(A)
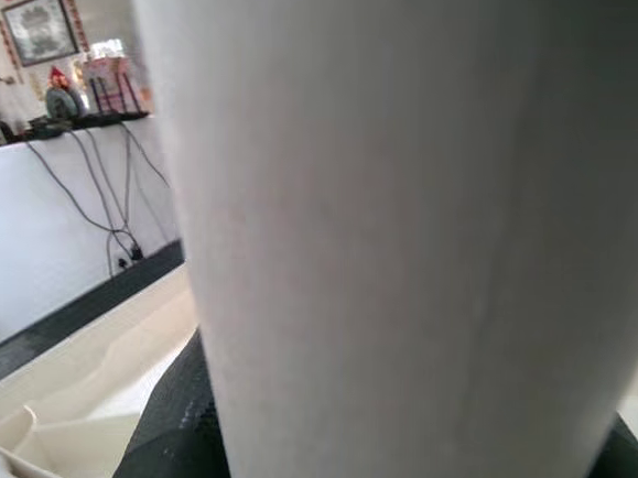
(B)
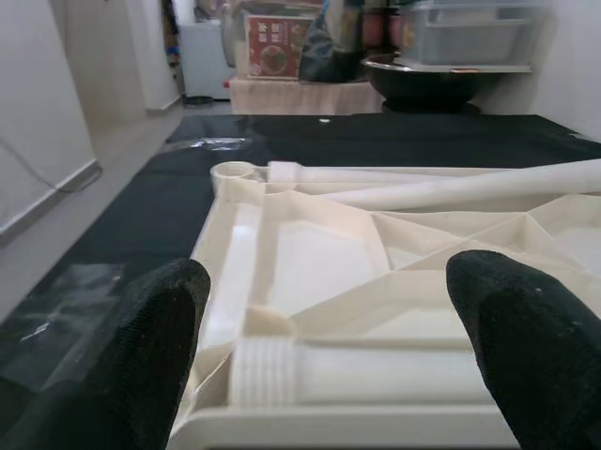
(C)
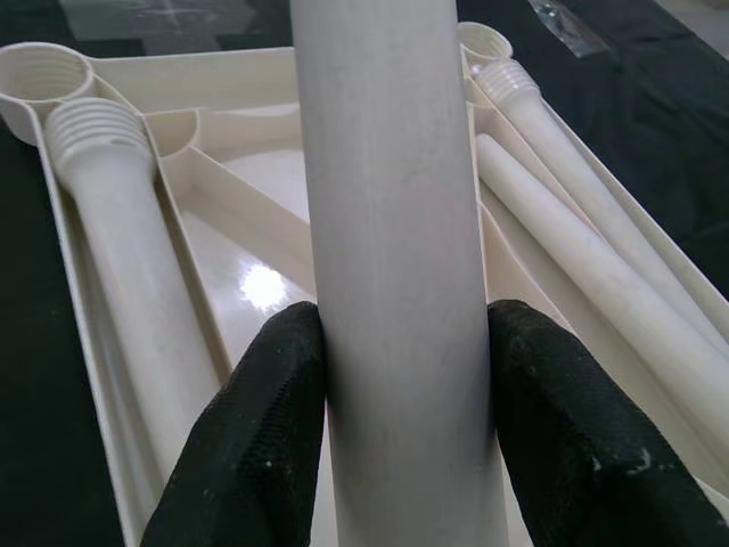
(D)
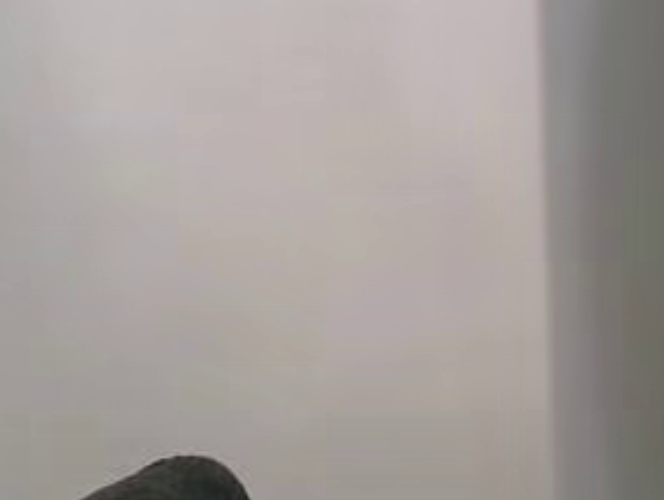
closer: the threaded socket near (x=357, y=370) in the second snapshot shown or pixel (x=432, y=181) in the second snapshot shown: threaded socket near (x=357, y=370) in the second snapshot shown
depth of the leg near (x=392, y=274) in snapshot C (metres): 0.079
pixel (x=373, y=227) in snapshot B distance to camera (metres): 0.390
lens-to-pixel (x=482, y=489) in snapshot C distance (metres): 0.082
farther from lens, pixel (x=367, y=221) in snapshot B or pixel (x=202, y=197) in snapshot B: pixel (x=202, y=197) in snapshot B
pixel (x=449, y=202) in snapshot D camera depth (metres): 0.306
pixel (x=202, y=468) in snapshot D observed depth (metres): 0.115
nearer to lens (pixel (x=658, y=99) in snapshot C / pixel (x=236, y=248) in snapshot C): pixel (x=236, y=248) in snapshot C
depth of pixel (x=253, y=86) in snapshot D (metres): 0.318
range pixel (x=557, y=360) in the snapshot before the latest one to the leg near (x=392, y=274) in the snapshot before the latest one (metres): 0.029
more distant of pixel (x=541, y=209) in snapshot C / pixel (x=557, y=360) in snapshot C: pixel (x=541, y=209) in snapshot C
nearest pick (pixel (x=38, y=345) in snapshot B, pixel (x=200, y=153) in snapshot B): pixel (x=38, y=345) in snapshot B
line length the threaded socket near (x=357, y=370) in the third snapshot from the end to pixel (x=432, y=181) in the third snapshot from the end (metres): 0.290
